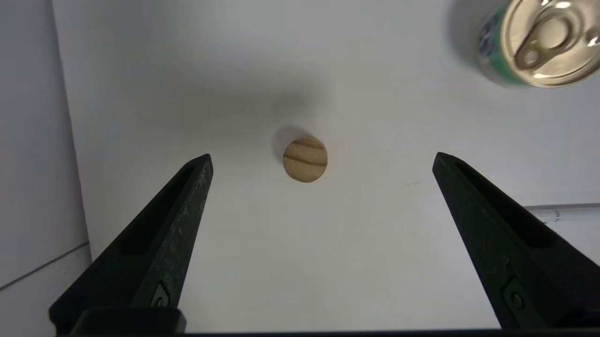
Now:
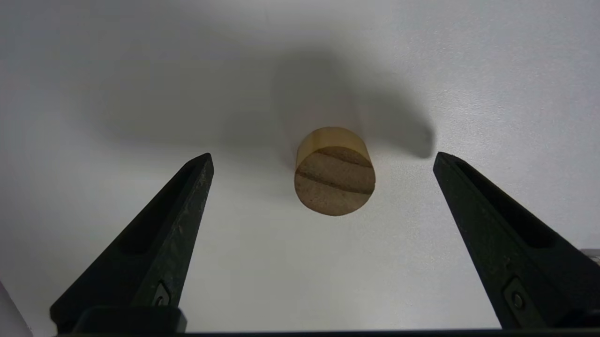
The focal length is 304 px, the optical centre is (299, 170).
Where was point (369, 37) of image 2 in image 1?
[318, 87]
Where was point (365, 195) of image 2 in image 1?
[323, 167]
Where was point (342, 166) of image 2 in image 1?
[308, 149]
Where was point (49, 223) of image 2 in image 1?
[134, 215]
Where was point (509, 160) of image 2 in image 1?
[412, 148]
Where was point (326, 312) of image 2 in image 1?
[317, 279]
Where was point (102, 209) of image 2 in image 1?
hidden
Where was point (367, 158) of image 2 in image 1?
[321, 144]
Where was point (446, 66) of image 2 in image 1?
[360, 97]
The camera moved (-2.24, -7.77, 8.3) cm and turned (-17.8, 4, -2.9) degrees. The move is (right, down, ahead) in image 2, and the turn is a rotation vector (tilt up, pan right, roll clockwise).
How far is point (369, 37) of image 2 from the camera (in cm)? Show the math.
Match in image 1: (318, 87)
Lens distortion: small
Without the rotation = (318, 87) rotated by (17.8, -4, 2.9) degrees = (305, -27)
Shift in x = 305 - 369 = -64 px
Pixels from centre = 305 - 299 = 6 px
Depth = (focal length * move right - pixels from centre * move ahead) / shift = (304 * (-2.24) - 6 * 8.3) / (-64) = (-680.96 - 49.8) / (-64) = -730.76 / (-64) = 11.4 cm
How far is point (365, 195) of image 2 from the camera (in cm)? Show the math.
Match in image 1: (323, 167)
Lens distortion: small
Without the rotation = (323, 167) rotated by (17.8, -4, 2.9) degrees = (305, 70)
Shift in y = 70 - 195 = -125 px
Pixels from centre = 70 - 170 = -100 px
Depth = (focal length * move down - pixels from centre * move ahead) / shift = (304 * (-7.77) - (-100) * 8.3) / (-125) = (-2362.08 - (-830)) / (-125) = -1532.08 / (-125) = 12.3 cm
